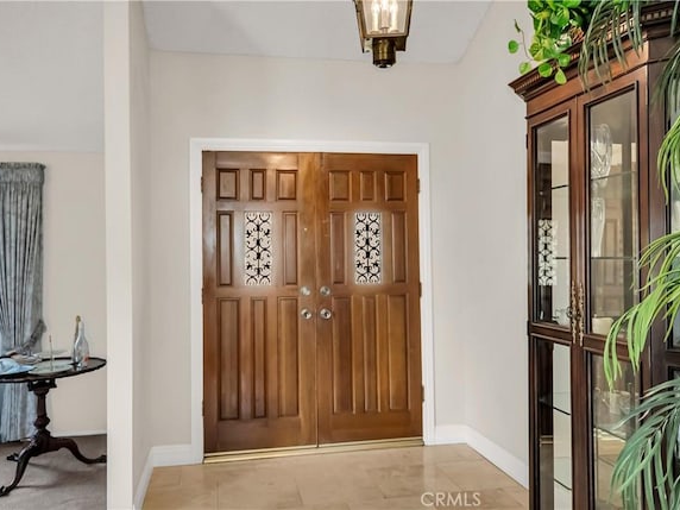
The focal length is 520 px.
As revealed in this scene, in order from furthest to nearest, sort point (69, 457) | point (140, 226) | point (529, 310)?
point (69, 457) > point (140, 226) > point (529, 310)

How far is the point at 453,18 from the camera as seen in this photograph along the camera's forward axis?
3.48 m

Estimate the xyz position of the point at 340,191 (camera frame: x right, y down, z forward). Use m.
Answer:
(0.00, -0.46, 3.74)

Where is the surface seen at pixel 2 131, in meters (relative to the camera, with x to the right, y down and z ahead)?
(-2.39, -0.88, 3.59)

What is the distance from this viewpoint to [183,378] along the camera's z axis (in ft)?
11.3

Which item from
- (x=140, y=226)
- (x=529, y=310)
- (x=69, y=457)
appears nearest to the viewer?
(x=529, y=310)

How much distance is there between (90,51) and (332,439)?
303cm

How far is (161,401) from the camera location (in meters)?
3.40

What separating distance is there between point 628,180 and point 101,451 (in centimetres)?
365

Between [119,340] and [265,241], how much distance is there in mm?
1303

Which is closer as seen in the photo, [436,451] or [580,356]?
[580,356]

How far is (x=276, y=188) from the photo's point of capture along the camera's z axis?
3.64m

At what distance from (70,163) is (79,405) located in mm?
1877

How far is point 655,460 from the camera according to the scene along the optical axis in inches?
47.2

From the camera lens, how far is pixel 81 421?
3.93 m

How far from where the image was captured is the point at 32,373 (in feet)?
9.52

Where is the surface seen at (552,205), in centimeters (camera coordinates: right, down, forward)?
(86, -20, 211)

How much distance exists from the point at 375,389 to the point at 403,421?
1.07ft

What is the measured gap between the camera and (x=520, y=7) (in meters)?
3.10

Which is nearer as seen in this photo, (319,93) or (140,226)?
(140,226)

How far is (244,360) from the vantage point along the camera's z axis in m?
3.55

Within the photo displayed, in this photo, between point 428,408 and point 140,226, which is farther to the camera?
point 428,408

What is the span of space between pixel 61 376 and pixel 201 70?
2.17 meters
